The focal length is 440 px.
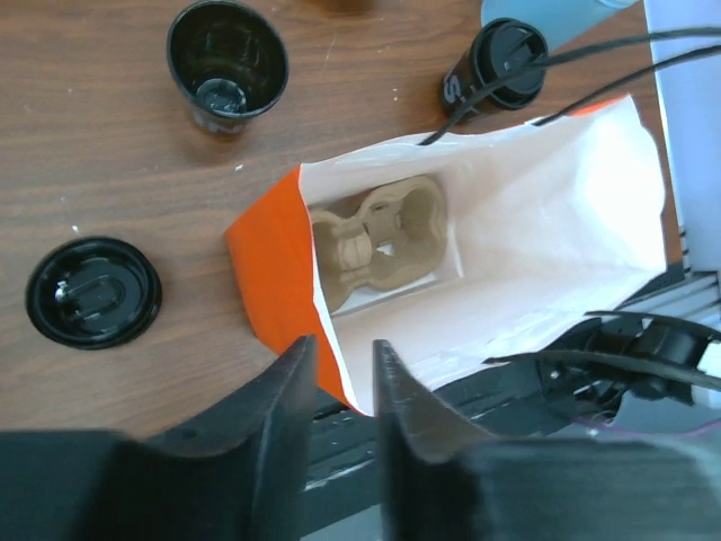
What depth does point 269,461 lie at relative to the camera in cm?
7.7

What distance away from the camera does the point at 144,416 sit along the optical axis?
39.2 centimetres

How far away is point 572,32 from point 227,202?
0.423m

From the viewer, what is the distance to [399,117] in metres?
0.494

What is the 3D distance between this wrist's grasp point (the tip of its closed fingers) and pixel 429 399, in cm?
5.9

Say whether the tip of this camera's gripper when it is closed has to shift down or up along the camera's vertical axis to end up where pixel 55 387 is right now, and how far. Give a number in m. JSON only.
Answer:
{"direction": "down", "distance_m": 0.071}

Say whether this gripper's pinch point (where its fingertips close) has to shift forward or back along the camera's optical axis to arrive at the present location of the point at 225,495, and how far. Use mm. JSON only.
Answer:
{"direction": "back", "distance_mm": 95}

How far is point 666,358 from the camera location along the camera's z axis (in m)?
0.466

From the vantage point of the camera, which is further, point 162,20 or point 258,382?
point 162,20

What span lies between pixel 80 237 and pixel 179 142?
12.0 centimetres

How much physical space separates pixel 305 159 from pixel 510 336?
0.293 metres

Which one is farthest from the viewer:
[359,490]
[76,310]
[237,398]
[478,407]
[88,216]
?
[478,407]

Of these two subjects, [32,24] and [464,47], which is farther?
[464,47]

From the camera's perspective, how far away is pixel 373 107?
483 mm

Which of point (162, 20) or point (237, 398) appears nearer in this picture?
point (237, 398)

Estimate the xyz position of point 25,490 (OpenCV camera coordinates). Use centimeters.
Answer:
(-2.4, 1.5, 3.1)

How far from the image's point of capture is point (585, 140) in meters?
0.280

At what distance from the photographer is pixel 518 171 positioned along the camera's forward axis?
1.106 ft

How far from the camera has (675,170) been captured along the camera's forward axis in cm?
72.0

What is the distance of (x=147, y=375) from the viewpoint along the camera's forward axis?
393 mm

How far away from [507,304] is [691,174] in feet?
2.013

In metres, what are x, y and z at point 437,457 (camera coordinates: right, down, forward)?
(0.007, 0.018, 0.042)

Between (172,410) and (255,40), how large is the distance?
0.332 meters

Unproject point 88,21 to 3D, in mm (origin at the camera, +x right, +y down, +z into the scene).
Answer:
(-244, -220, 380)

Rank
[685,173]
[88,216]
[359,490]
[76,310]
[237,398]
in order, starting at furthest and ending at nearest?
[685,173], [359,490], [88,216], [76,310], [237,398]

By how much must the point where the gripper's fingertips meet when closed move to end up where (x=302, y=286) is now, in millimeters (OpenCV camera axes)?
(-23, -18, 60)
